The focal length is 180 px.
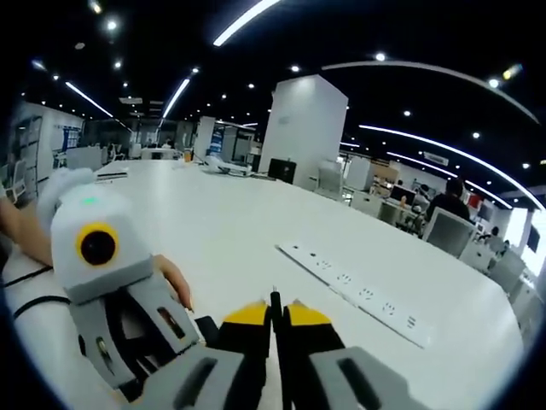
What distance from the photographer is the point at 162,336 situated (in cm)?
7.6

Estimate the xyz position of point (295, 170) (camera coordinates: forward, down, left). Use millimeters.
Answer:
(2644, -701, -309)

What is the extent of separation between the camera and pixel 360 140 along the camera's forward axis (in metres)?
4.742

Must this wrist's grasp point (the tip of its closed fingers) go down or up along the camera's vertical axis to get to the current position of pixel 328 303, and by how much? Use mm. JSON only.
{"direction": "down", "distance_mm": 51}

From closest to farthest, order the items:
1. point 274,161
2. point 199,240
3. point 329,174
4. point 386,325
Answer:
1. point 386,325
2. point 199,240
3. point 329,174
4. point 274,161

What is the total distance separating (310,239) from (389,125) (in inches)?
190.25

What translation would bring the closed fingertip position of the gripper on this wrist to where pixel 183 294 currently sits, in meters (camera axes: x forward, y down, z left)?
(0.005, 0.012, 0.091)

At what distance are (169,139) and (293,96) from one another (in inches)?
169.27

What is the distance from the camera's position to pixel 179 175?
0.751 metres

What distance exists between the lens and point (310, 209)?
609mm

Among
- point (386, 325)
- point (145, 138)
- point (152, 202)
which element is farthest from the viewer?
point (145, 138)

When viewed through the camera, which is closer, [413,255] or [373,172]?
[413,255]

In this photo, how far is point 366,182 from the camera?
1976 mm

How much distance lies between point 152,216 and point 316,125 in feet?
9.333

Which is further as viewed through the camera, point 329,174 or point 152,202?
point 329,174

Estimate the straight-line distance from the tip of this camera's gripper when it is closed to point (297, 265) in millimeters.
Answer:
146

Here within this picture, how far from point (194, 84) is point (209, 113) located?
5.363 feet

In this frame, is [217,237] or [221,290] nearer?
[221,290]

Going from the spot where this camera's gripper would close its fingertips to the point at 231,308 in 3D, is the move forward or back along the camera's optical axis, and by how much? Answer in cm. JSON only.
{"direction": "forward", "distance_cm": 3.7}

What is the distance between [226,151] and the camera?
17.099 feet

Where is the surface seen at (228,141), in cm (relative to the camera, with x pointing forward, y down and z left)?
(514.4, -235.9, 146.4)

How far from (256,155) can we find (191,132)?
3151 mm

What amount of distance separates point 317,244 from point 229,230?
0.580 ft

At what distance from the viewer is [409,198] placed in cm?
176.8

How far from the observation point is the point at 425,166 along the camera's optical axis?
12.926 feet

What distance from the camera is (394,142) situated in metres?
4.282

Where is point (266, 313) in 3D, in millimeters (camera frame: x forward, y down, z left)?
(93, 56, 5)
